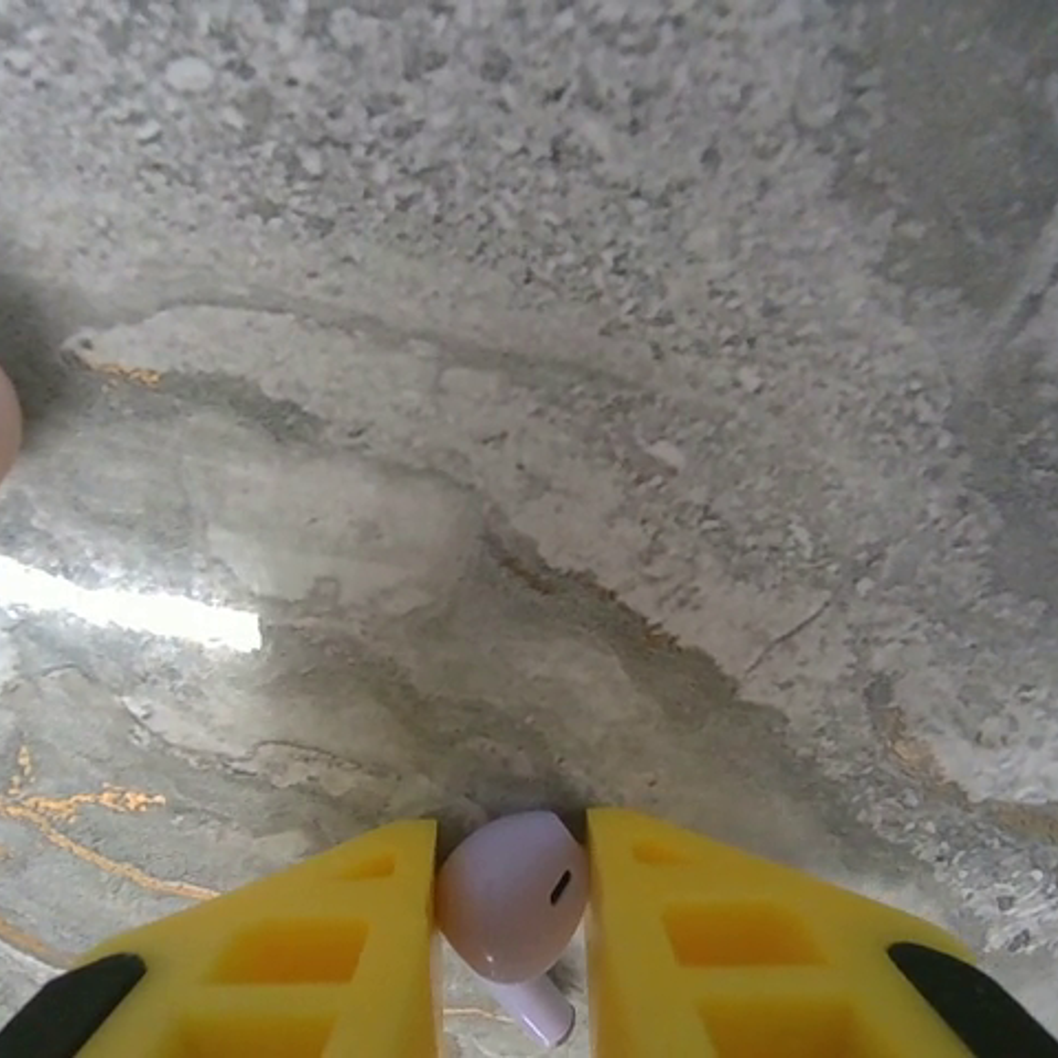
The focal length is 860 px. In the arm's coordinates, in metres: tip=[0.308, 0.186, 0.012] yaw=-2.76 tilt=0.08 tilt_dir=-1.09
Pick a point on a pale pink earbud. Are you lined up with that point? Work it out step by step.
Pale pink earbud: at (512, 887)
Going straight down, the gripper lands at: (513, 855)
Gap right in the picture: about 0.000 m
Gap up in the picture: about 0.004 m
Picture right, in the arm's axes = (cos(yaw), sin(yaw)) = (cos(-2.76), sin(-2.76)) = (-0.928, -0.372)
Picture up, in the arm's axes = (-sin(yaw), cos(yaw)) = (0.372, -0.928)
Move = gap right * picture right + gap up * picture up = 0.000 * (-0.928, -0.372) + 0.004 * (0.372, -0.928) = (0.001, -0.004) m
New position = tip + move = (0.308, 0.186) + (0.001, -0.004) = (0.309, 0.182) m
Length of the move = sqrt(0.001^2 + (-0.004)^2) = 0.004 m
Lined up (within 0.02 m)? 0.004 < 0.02, so yes
